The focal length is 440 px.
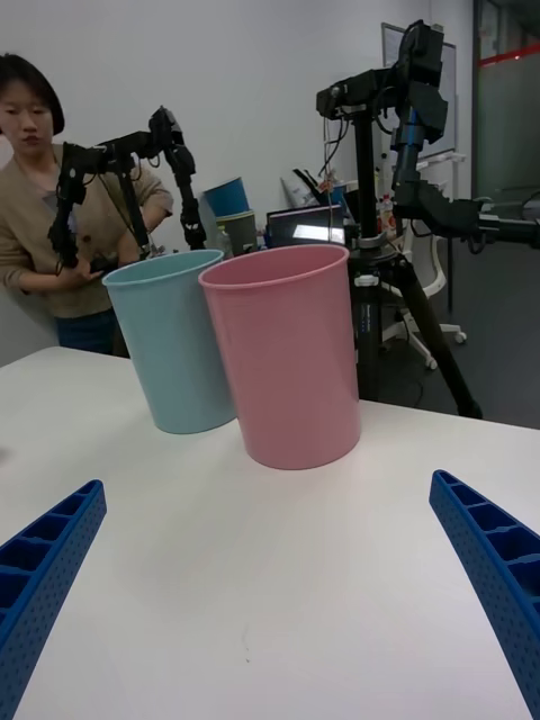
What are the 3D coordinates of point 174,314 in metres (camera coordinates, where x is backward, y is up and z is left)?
(-0.539, 0.060, 0.110)

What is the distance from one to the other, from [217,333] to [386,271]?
0.395m

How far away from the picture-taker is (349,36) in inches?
117.52

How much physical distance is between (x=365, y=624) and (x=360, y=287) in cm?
54.4

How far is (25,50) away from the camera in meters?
1.464

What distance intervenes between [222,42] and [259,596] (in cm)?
256.3

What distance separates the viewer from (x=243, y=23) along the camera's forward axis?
227.3cm

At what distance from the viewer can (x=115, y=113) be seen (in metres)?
1.766

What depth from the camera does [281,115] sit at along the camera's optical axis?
8.391ft

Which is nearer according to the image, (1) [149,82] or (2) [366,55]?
(1) [149,82]

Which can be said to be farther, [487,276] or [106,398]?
[487,276]

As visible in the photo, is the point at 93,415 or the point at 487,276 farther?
the point at 487,276

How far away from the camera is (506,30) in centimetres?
438.7

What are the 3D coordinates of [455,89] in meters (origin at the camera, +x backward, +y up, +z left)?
(-4.225, 2.653, -1.835)

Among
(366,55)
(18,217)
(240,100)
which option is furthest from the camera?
(366,55)

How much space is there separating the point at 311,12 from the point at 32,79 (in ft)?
7.300

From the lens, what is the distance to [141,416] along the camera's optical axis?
68.1 centimetres

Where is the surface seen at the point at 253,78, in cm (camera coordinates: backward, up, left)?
(-236.5, 154.2, 6.3)

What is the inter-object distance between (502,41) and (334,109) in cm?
514.4

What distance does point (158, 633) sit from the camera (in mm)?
343

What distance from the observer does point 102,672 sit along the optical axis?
322 millimetres

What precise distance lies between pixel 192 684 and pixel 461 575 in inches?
8.49

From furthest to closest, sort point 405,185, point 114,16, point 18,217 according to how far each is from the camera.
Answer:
point 114,16 → point 18,217 → point 405,185
